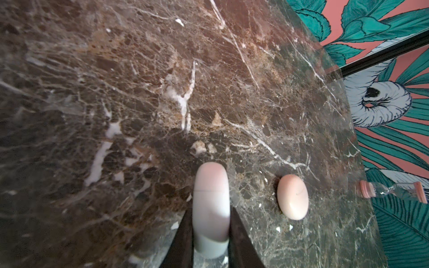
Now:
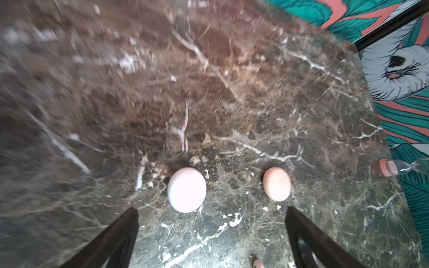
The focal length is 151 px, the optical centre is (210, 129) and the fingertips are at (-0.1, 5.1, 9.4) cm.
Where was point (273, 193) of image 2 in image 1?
[292, 208]
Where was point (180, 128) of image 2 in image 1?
[182, 94]
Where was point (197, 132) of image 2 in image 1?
[206, 107]
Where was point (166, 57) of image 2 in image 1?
out of view
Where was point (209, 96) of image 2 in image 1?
[224, 64]
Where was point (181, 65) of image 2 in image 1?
[192, 10]
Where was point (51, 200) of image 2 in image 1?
out of view
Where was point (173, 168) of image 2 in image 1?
[164, 155]
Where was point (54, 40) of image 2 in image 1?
out of view
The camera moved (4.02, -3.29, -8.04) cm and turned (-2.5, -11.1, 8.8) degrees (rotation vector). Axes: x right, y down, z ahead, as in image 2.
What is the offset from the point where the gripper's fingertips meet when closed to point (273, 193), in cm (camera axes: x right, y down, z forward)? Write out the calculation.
Same point in image 1: (292, 208)
Lens distortion: small
With the camera's turn undone = (292, 208) rotated by (2.5, 11.1, -8.8) degrees = (345, 193)
Shift in x = 345 − 273 = 72 px
Pixels from centre = 345 − 210 = 135 px
Depth = (focal length × move right − pixels from centre × move ahead) / shift = (151 × 4.02 − 135 × (-8.04)) / 72 = (607.02 − (-1085.4)) / 72 = 1692.42 / 72 = 23.5 cm
Right of the camera ≈ 9.9 cm
Down from the camera ≈ 9.4 cm
From the fingertips = (right, down, depth) − fingertips = (9.9, 9.4, 23.5) − (-0.1, 5.1, 9.4) = (10.0, 4.3, 14.1) cm
If I closed now, would that point be between the fingertips? no
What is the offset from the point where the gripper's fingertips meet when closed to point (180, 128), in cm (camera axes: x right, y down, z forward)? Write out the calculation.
Same point in image 1: (182, 94)
Lens distortion: small
With the camera's turn undone = (182, 94) rotated by (2.5, 11.1, -8.8) degrees = (206, 90)
Shift in y = 90 − 128 = -38 px
Pixels from centre = 90 − 129 = -39 px
Depth = (focal length × move down − pixels from centre × move ahead) / shift = (151 × (-3.29) − (-39) × (-8.04)) / (-38) = (-496.79 − 313.56) / (-38) = -810.35 / (-38) = 21.3 cm
Right of the camera = (x − centre x) × depth / focal length = (180 − 210) × 21.3 / 151 = -4.2 cm
Down from the camera = (y − centre y) × depth / focal length = (128 − 129) × 21.3 / 151 = -0.1 cm
From the fingertips = (right, down, depth) − fingertips = (-4.2, -0.1, 21.3) − (-0.1, 5.1, 9.4) = (-4.1, -5.2, 11.9) cm
If I closed now, would that point be between the fingertips? no
